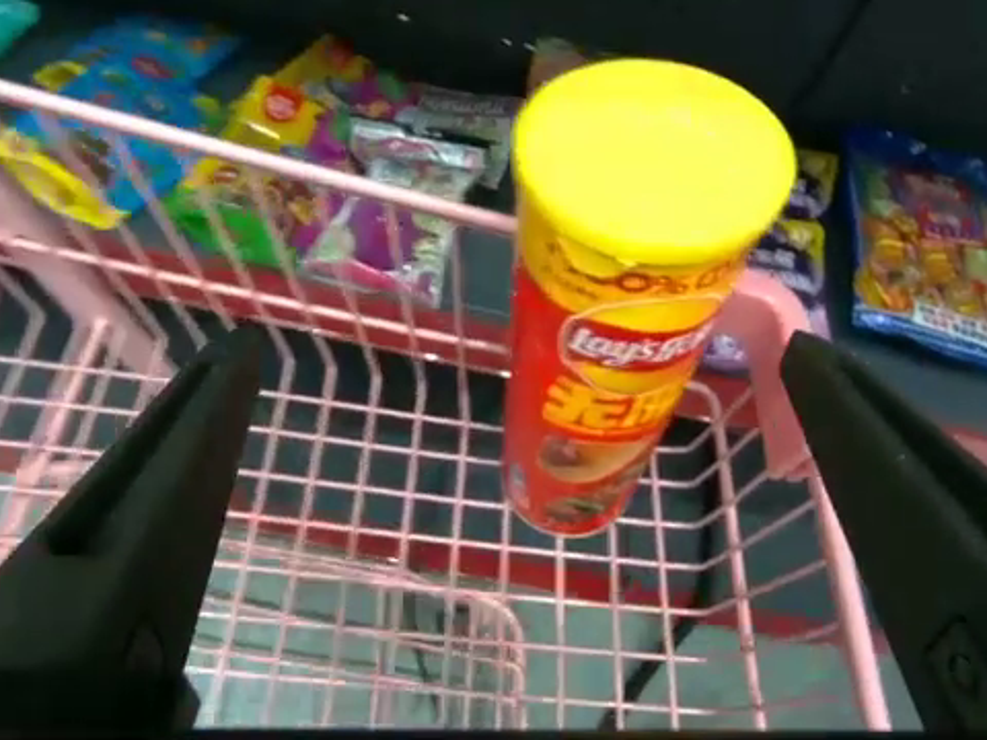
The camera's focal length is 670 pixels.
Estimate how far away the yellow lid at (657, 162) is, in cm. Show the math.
Real size ≈ 6.7 cm
Endpoints: (515, 162), (794, 162)
Size in the image = 794 - 515 = 279 px
Distance from the camera = focal length · real size / size in the image = 670 · 6.7 / 279 = 16.1 cm
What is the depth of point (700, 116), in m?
0.17
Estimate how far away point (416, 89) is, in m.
0.61
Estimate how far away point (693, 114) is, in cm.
16.8
